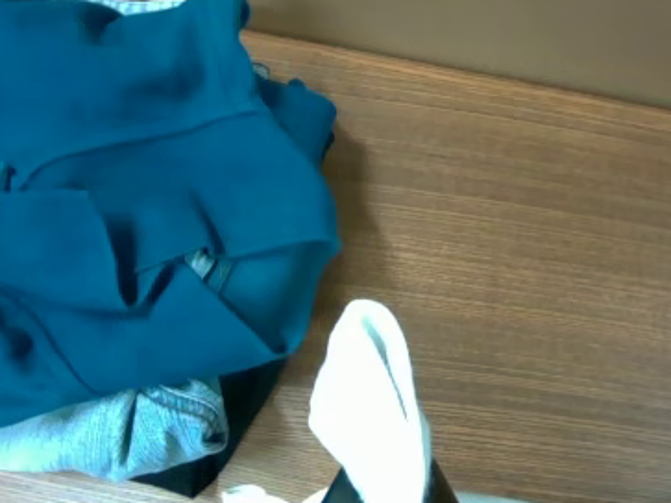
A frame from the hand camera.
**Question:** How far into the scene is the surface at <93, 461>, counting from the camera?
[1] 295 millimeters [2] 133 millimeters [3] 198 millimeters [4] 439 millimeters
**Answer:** [1] 295 millimeters

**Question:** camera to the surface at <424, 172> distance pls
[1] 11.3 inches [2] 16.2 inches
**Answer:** [2] 16.2 inches

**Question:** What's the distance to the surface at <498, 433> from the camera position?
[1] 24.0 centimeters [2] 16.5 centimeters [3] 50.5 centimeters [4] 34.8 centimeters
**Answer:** [4] 34.8 centimeters

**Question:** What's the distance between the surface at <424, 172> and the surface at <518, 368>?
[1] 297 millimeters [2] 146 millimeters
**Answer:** [2] 146 millimeters

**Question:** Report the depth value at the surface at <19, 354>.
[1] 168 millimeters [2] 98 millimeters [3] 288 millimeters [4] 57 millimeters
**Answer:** [3] 288 millimeters

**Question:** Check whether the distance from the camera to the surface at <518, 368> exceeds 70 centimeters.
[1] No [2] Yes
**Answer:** [1] No

